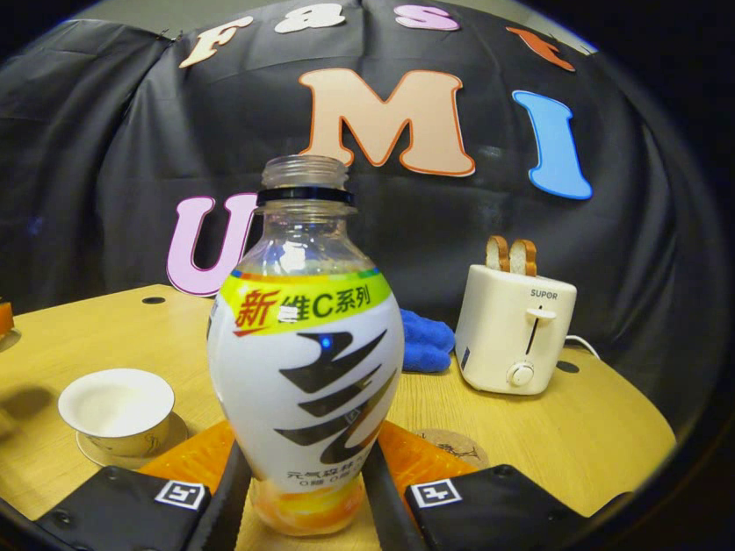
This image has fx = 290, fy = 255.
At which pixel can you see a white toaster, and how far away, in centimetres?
(515,336), 30 centimetres
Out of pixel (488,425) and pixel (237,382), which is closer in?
pixel (237,382)
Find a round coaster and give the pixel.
(453,446)
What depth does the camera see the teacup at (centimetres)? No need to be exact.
roughly 11 centimetres
